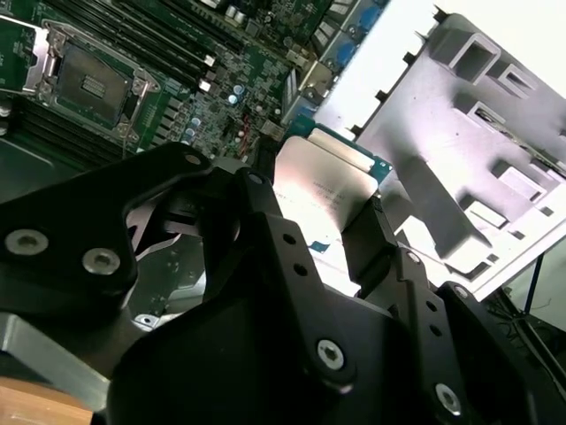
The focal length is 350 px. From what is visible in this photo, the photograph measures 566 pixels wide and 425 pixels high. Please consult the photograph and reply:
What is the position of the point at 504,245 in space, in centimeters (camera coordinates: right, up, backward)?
(27.3, -4.3, -42.5)

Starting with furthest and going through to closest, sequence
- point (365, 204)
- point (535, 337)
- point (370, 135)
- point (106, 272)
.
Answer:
point (535, 337), point (370, 135), point (365, 204), point (106, 272)

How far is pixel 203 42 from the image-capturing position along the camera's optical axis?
28.9cm

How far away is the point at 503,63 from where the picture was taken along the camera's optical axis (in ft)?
0.965

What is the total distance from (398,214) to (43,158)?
0.360 metres

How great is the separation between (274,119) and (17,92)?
22.9cm

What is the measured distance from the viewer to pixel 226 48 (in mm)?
288

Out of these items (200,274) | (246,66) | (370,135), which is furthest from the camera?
(370,135)

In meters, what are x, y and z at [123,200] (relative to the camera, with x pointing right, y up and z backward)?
(-0.038, 0.002, -0.082)

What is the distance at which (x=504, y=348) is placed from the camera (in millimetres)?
91

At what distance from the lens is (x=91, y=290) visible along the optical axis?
0.199ft

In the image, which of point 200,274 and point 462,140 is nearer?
point 200,274

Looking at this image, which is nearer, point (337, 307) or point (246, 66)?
point (337, 307)

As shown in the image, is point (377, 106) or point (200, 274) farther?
point (377, 106)

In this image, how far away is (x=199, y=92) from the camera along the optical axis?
1.015 ft

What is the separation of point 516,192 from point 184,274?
35.3cm

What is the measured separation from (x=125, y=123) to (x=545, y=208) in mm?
460

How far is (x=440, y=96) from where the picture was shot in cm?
32.5

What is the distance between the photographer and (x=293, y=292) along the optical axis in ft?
0.237

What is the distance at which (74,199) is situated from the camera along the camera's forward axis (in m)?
0.076

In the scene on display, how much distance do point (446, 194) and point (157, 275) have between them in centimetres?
25.3

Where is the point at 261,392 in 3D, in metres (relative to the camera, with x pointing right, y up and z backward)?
(-0.004, -0.031, -0.060)

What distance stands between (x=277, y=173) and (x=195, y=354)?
0.091 meters
